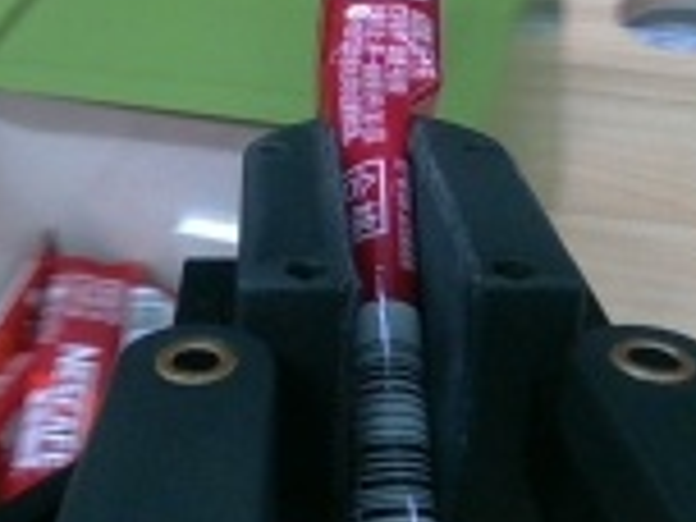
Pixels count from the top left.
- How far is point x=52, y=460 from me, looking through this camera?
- 9 inches
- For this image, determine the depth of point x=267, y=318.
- 3 inches
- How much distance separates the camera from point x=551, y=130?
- 12 inches
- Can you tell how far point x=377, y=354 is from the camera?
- 4 inches
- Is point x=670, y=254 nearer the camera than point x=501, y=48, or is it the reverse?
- Point x=501, y=48
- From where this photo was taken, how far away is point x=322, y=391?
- 3 inches
